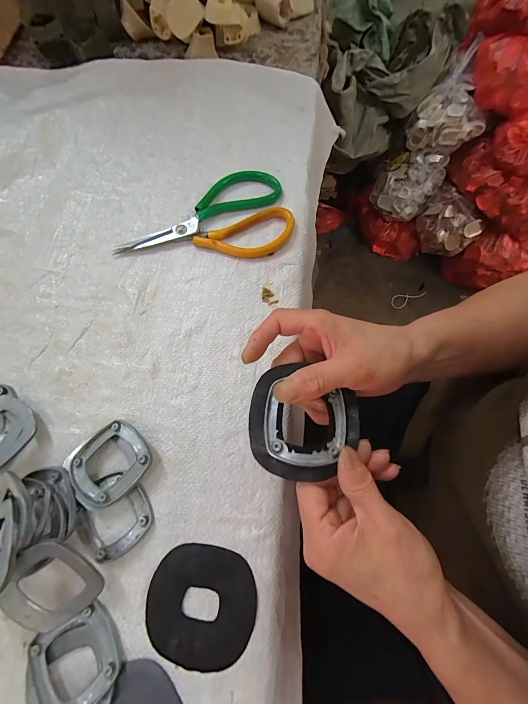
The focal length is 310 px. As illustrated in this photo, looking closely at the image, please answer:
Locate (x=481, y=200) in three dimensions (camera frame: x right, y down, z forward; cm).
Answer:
(64.5, -44.9, 91.3)

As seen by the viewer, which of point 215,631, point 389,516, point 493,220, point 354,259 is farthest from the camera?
point 354,259

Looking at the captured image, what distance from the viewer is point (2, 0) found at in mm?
481

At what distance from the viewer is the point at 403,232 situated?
110.0 centimetres

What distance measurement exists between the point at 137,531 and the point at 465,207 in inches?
46.17

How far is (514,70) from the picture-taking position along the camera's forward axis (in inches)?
30.28

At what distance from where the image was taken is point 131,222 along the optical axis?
0.35 m

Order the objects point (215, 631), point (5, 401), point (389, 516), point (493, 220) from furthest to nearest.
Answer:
point (493, 220) → point (5, 401) → point (215, 631) → point (389, 516)

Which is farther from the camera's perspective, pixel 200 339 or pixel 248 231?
pixel 248 231

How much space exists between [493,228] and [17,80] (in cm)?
118.7

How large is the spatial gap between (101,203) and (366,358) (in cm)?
35.4

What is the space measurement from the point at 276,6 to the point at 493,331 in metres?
0.52

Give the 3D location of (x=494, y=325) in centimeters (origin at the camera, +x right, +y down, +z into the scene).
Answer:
(19.2, -2.2, 25.6)

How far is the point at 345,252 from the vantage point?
117.1 cm

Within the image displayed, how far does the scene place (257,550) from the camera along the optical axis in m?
0.25

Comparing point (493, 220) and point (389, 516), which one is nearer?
point (389, 516)

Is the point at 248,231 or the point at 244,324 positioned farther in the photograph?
the point at 248,231

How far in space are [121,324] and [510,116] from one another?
3.686ft

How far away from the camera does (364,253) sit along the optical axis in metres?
1.17

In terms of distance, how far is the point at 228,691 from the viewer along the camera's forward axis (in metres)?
0.22

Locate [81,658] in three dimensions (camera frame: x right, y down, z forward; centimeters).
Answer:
(-13.5, 22.6, 22.7)

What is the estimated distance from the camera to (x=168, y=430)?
27.9 centimetres

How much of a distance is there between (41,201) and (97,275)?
0.448 ft
